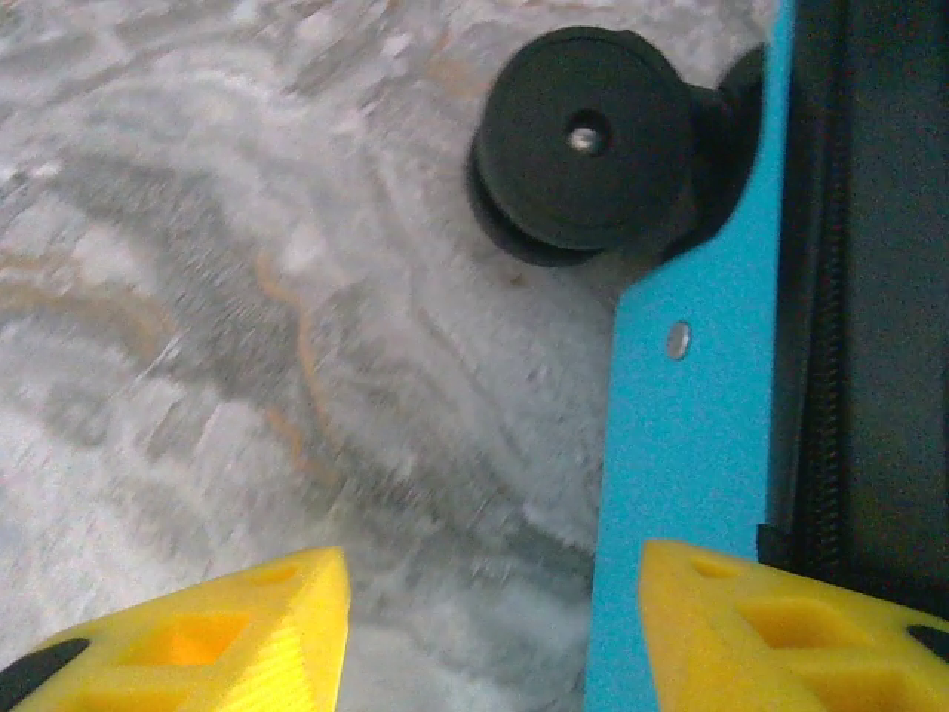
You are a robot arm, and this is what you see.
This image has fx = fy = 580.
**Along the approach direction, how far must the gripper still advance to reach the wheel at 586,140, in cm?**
9.9 cm in the pointing direction.

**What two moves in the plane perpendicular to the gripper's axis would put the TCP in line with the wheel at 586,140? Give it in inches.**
Move 1.0 in to the right and 2.2 in up.

